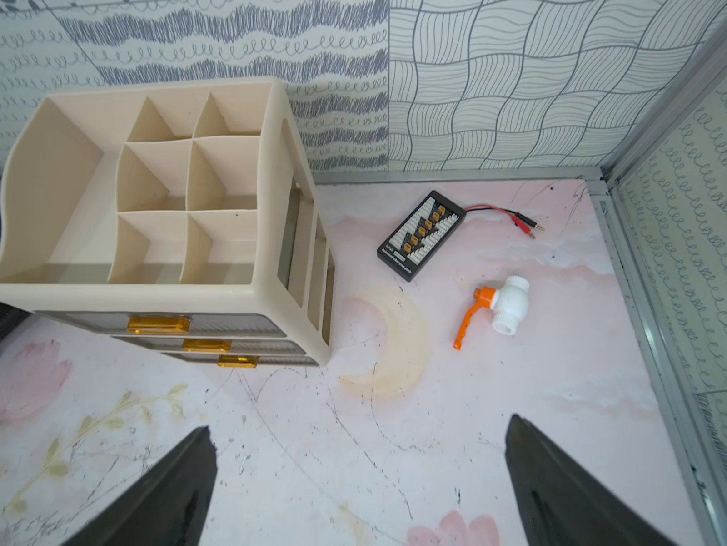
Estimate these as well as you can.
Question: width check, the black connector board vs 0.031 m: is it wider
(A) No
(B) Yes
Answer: B

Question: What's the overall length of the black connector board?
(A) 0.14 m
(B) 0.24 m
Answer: A

